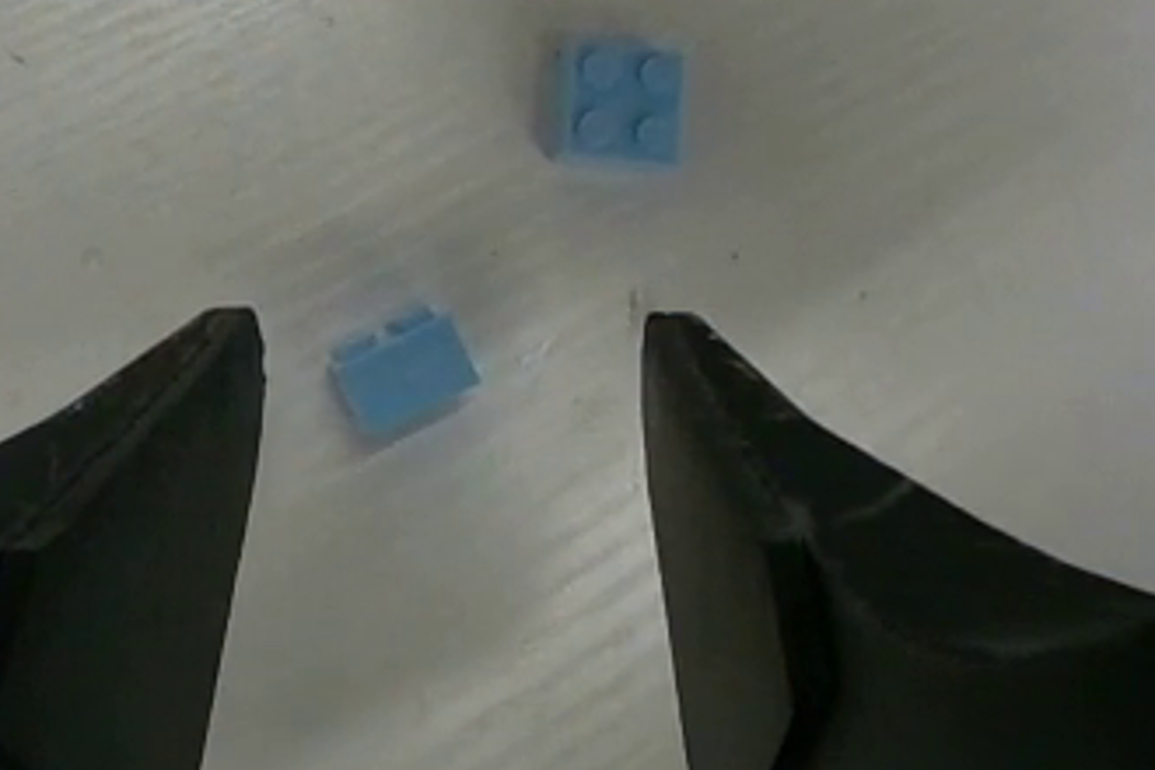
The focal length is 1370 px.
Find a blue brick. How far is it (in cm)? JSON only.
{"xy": [400, 372], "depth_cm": 18.2}
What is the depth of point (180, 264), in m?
0.181
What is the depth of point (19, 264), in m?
0.177
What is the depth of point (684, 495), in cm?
11.9
